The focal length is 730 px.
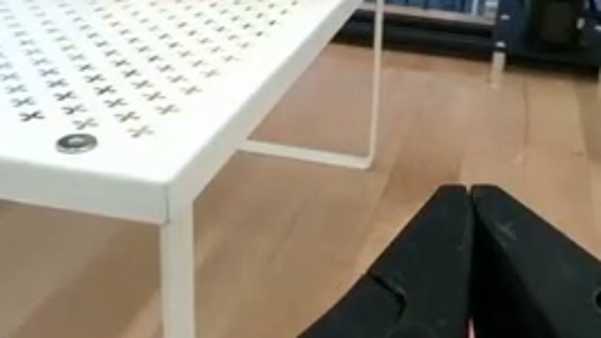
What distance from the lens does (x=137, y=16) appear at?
303 mm

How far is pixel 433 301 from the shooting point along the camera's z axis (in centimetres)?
6.9

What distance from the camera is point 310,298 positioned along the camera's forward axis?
0.39m

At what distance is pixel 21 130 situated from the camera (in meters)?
0.20

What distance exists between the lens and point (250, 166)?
1.694ft

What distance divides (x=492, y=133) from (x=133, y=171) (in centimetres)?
43.7

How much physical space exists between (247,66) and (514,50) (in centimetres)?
51.3

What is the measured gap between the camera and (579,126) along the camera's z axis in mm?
590

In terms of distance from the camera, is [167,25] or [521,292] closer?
[521,292]

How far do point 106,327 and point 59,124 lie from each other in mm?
187

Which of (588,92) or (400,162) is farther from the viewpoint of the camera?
(588,92)

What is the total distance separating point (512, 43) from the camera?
27.87 inches

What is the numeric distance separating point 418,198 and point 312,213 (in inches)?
2.85

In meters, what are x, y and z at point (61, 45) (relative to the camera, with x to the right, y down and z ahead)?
(-0.084, -0.044, 0.267)

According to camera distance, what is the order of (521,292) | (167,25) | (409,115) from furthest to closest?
1. (409,115)
2. (167,25)
3. (521,292)

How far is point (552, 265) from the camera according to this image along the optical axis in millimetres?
76

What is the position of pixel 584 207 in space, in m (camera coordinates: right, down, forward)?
(0.191, 0.026, 0.473)

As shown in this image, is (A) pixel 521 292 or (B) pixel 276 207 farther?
(B) pixel 276 207

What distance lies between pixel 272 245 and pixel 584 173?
0.784 ft

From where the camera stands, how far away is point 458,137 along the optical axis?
563 millimetres

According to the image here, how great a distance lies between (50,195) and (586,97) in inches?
22.39

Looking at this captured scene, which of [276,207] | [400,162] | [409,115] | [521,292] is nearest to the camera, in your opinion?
[521,292]

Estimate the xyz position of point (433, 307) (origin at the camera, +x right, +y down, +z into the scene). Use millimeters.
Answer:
(13, 13, 68)
